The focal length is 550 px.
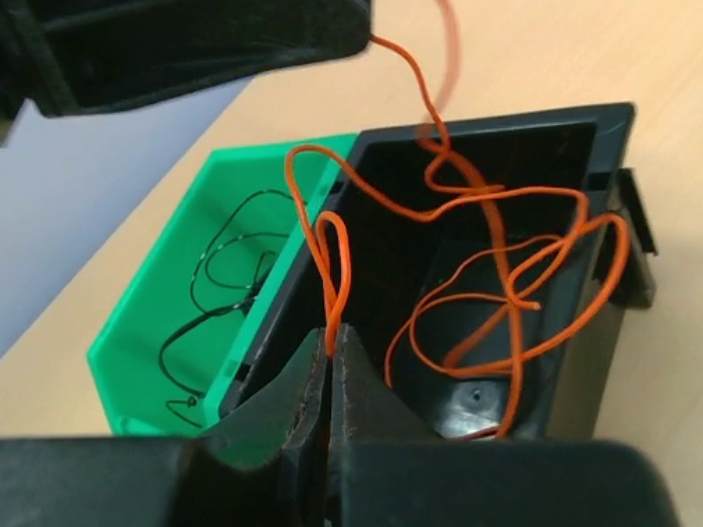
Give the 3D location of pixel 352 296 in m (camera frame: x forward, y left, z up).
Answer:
(0.250, -0.001, -0.015)

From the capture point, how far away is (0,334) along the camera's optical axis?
0.60 m

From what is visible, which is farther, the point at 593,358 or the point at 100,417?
the point at 100,417

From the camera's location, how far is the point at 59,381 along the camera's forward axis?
456 mm

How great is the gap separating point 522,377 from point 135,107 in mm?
124

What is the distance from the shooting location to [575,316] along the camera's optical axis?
0.15 meters

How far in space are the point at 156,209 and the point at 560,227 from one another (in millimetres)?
410

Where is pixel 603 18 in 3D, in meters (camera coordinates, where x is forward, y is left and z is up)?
(0.325, -0.150, 0.146)

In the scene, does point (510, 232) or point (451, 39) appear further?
point (451, 39)

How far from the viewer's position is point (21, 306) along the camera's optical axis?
1.964ft

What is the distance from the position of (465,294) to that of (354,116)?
21.3 cm

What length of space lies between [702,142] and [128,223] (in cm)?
49.2

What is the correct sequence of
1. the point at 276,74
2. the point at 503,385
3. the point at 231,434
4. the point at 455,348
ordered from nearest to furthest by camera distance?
the point at 231,434
the point at 503,385
the point at 455,348
the point at 276,74

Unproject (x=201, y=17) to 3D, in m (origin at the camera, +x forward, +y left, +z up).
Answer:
(0.136, 0.037, 0.061)

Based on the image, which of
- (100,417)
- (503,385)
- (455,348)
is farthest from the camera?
(100,417)

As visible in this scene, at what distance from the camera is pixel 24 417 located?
456 millimetres

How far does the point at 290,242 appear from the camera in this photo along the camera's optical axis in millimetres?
242

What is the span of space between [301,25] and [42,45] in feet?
0.20

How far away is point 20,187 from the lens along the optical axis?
0.55 metres

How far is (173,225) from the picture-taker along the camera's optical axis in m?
0.31

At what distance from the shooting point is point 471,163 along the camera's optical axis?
0.749 ft

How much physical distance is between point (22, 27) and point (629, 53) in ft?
0.96

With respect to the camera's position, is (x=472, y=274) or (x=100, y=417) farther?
(x=100, y=417)
